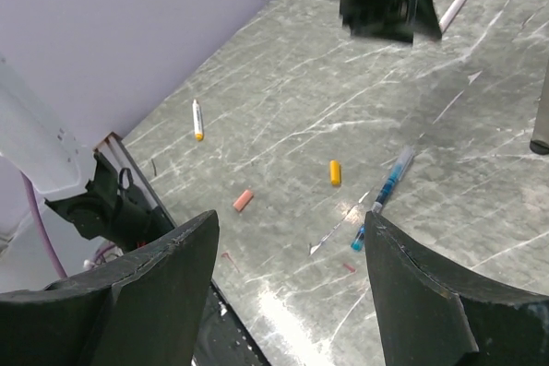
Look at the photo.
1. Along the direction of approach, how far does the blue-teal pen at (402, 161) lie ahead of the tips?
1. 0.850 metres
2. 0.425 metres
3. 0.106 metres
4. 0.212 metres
4
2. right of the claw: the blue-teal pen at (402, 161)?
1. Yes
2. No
1
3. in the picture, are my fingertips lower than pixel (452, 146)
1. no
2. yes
2
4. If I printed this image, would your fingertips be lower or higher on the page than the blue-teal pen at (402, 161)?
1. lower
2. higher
1
